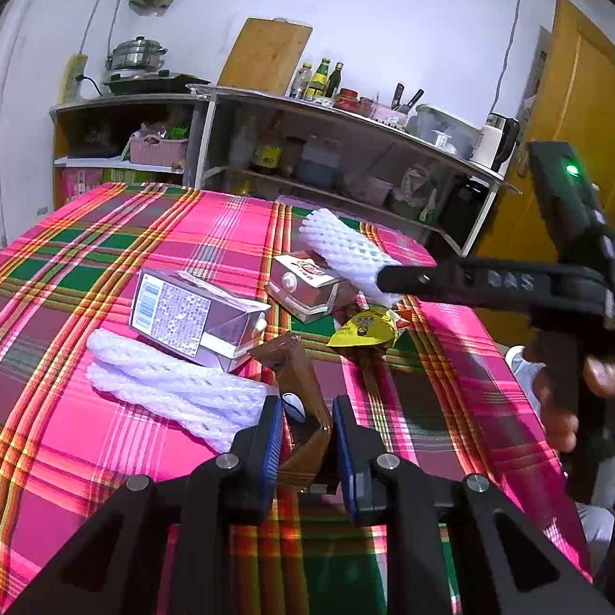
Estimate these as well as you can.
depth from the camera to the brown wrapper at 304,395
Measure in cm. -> ~11.9 centimeters
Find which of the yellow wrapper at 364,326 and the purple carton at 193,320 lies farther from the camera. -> The yellow wrapper
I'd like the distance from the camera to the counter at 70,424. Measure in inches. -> ~4.6 inches
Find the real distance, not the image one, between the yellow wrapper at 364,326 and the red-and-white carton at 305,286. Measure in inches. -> ~2.1 inches
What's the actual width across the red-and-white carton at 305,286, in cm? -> ~4.5 centimeters
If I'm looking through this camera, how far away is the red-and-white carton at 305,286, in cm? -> ~22.2 centimeters
